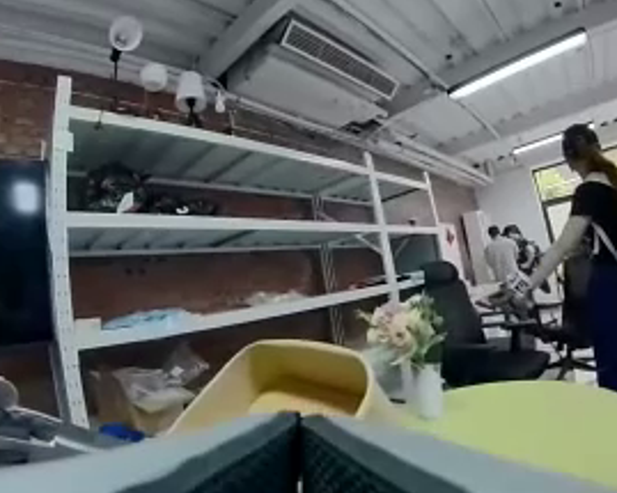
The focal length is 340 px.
Q1. How far does the bench at pixel (x=551, y=434) lie from the point of view of this shot? Answer in m.
A1. I'd estimate 0.58 m.

Q2. How far does the spot at (x=193, y=228) lie from the point of view of this shot? Answer in m.
A2. I'd estimate 1.49 m.

Q3. How far does the container at pixel (x=283, y=381) lie from the point of view of this shot? Answer in m.
A3. I'd estimate 0.28 m.

